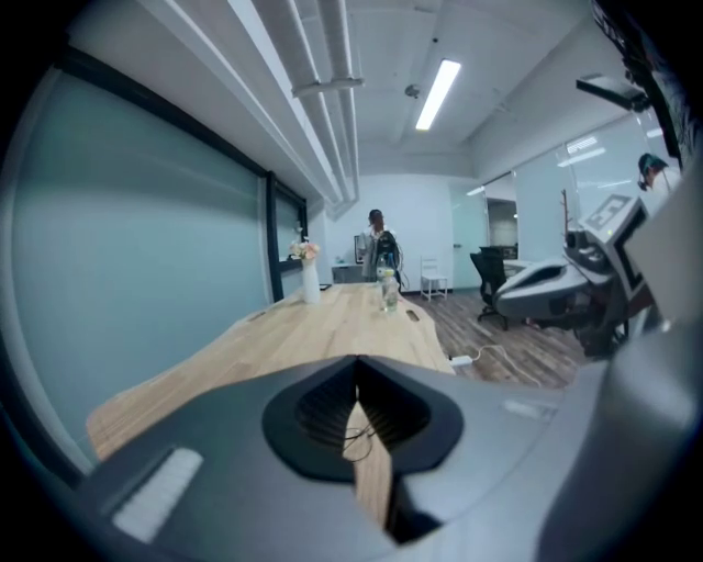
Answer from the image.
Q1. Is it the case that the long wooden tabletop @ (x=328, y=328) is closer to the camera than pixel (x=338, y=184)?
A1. Yep

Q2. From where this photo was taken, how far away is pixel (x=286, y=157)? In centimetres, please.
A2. Depth: 110.2 centimetres.

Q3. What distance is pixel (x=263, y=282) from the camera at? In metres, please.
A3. The camera is 1.353 metres from pixel (x=263, y=282).

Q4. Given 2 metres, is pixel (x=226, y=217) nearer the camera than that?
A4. Yep

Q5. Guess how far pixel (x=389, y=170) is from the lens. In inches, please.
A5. Maybe 120.3 inches.

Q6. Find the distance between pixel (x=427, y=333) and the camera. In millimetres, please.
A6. 482 millimetres or so.

